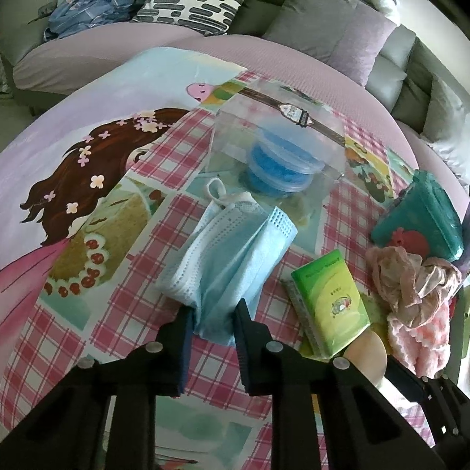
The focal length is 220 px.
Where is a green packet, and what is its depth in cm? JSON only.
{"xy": [323, 291], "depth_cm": 12.6}
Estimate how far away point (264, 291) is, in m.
0.14
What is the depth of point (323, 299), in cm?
12.4
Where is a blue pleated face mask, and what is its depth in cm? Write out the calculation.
Pixel: (238, 242)
Endpoints: (184, 243), (262, 284)
Span in pixels = sqrt((262 - 184)^2 + (284 - 243)^2) = 88 px
True span: about 5.0 cm
Depth = focal length * true span / span in pixels = 220 * 5.0 / 88 = 12.5 cm
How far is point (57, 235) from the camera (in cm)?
13.4
